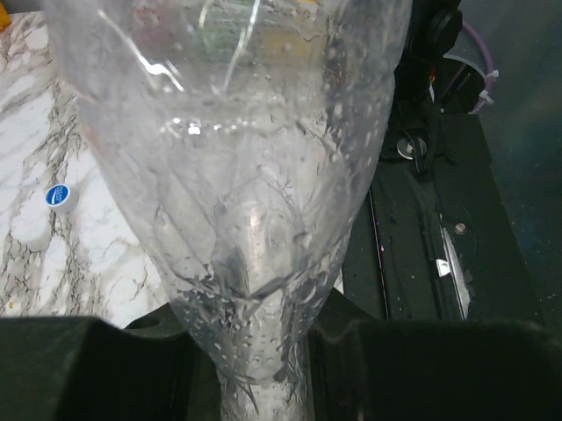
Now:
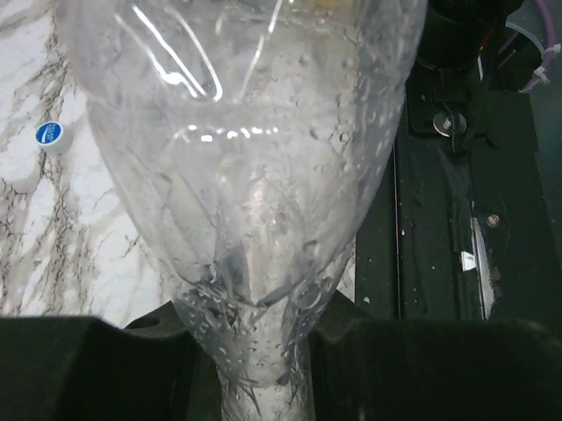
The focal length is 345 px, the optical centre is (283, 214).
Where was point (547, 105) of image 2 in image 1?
[494, 123]
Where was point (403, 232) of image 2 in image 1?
[382, 248]
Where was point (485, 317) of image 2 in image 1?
[463, 316]
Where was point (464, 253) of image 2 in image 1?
[438, 261]
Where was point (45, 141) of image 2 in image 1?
[54, 202]
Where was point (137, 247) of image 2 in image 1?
[145, 289]
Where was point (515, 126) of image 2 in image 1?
[469, 144]
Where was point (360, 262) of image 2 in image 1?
[348, 280]
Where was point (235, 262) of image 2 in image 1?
moved
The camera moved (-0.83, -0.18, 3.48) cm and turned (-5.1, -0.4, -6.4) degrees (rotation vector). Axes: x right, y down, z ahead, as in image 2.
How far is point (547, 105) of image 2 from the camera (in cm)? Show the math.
Match in image 1: (494, 123)
Lens distortion: small
Corrected for the turn = (494, 123) rotated by (5.1, 0.4, 6.4) degrees = (514, 114)
Disparity in x = 514 - 547 = -33 px
Pixels from centre = 514 - 283 = 231 px
Depth = (focal length * move right - pixels from centre * move ahead) / disparity = (345 * (-0.83) - 231 * 3.48) / (-33) = (-286.35 - 803.88) / (-33) = -1090.23 / (-33) = 33.0 cm
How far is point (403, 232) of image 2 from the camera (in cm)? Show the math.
Match in image 1: (382, 248)
Lens distortion: small
Corrected for the turn = (382, 248) rotated by (5.1, 0.4, 6.4) degrees = (381, 228)
Disparity in x = 381 - 403 = -22 px
Pixels from centre = 381 - 283 = 98 px
Depth = (focal length * move right - pixels from centre * move ahead) / disparity = (345 * (-0.83) - 98 * 3.48) / (-22) = (-286.35 - 341.04) / (-22) = -627.39 / (-22) = 28.5 cm
